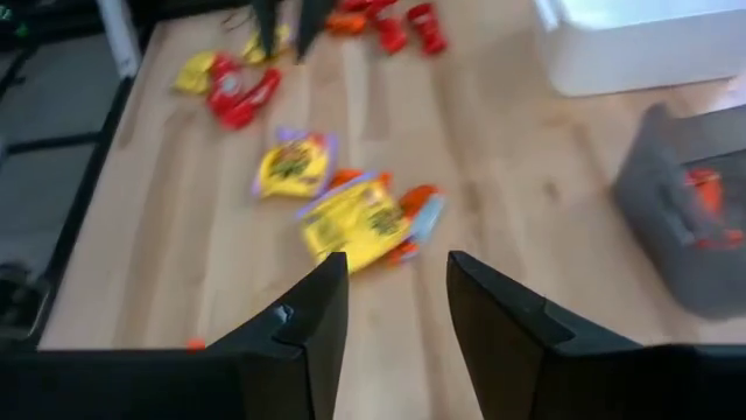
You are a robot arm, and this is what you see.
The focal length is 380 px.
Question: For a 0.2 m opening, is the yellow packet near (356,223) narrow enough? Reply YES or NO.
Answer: YES.

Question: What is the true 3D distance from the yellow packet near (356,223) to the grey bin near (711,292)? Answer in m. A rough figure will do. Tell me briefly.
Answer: From the yellow packet near (356,223) to the grey bin near (711,292) it is 0.23 m.

